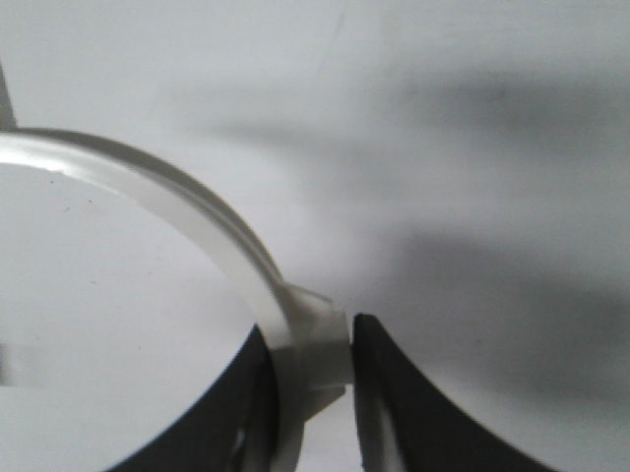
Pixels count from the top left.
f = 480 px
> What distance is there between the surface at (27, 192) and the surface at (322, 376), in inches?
Approximately 6.8 in.
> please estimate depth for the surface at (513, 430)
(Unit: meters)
The camera is 0.193 m from the surface at (513, 430).
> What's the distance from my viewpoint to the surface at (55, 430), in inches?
Its depth is about 8.9 in.
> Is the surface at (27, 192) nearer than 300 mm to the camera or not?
Yes
